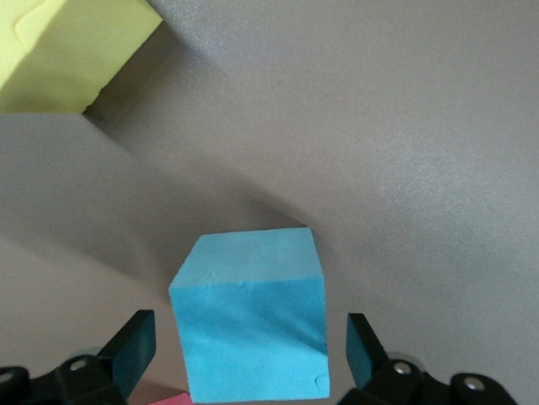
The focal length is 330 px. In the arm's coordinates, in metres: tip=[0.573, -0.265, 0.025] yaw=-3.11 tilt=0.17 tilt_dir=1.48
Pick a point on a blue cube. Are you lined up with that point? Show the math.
Blue cube: at (253, 325)
Going straight down, the gripper lands at: (251, 329)
Error right in the image ≈ 0.004 m
Error up in the image ≈ 0.023 m
Image right, in the arm's axes = (cos(yaw), sin(yaw)) = (cos(-3.11), sin(-3.11)) = (-1.000, -0.032)
Image up, in the arm's axes = (-sin(yaw), cos(yaw)) = (0.032, -1.000)
Move = error right × image right + error up × image up = 0.004 × (-1.000, -0.032) + 0.023 × (0.032, -1.000) = (-0.003, -0.023) m
New position = tip + move = (0.573, -0.265) + (-0.003, -0.023) = (0.570, -0.288) m
Length of the move = √((-0.003)² + (-0.023)²) = 0.023 m
Lined up (within 0.02 m)? 0.023 ≥ 0.02, so no
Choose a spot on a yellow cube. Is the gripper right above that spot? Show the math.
Yellow cube: at (60, 50)
Going straight down, the gripper lands at: (251, 329)
Error right in the image ≈ -0.062 m
Error up in the image ≈ 0.128 m
Image right, in the arm's axes = (cos(yaw), sin(yaw)) = (cos(-3.11), sin(-3.11)) = (-1.000, -0.032)
Image up, in the arm's axes = (-sin(yaw), cos(yaw)) = (0.032, -1.000)
Move = error right × image right + error up × image up = -0.062 × (-1.000, -0.032) + 0.128 × (0.032, -1.000) = (0.066, -0.126) m
New position = tip + move = (0.573, -0.265) + (0.066, -0.126) = (0.639, -0.391) m
Length of the move = √(0.066² + (-0.126)²) = 0.142 m
Lined up (within 0.02 m)? 0.142 ≥ 0.02, so no
